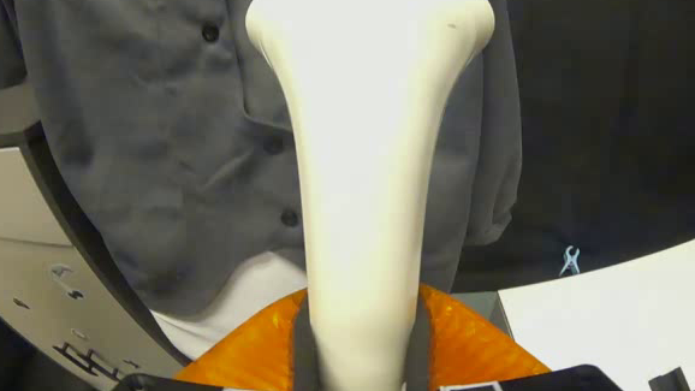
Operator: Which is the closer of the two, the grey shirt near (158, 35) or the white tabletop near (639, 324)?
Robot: grey shirt
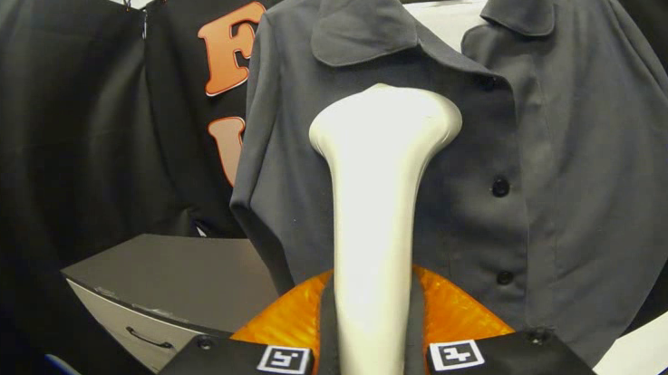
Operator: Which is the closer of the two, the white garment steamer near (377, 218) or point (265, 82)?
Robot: white garment steamer near (377, 218)
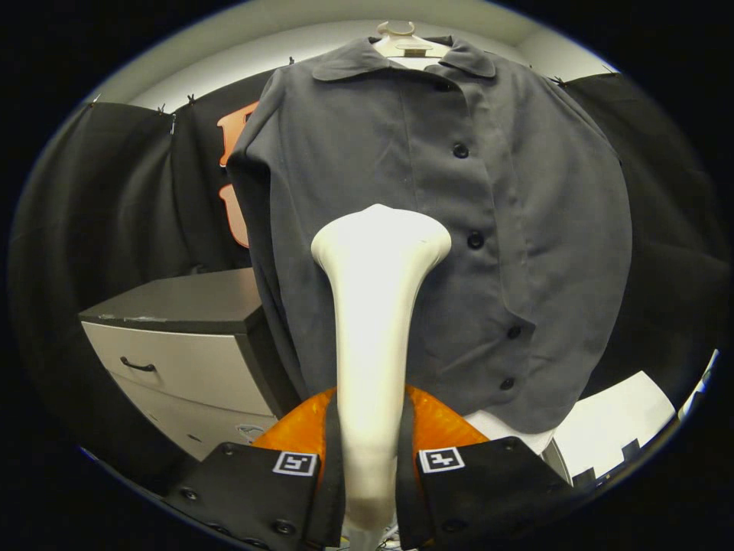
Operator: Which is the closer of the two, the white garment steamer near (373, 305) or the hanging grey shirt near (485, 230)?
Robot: white garment steamer
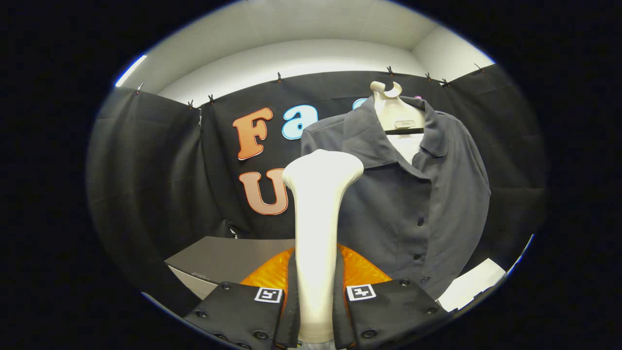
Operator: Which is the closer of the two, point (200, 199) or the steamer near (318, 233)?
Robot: steamer near (318, 233)
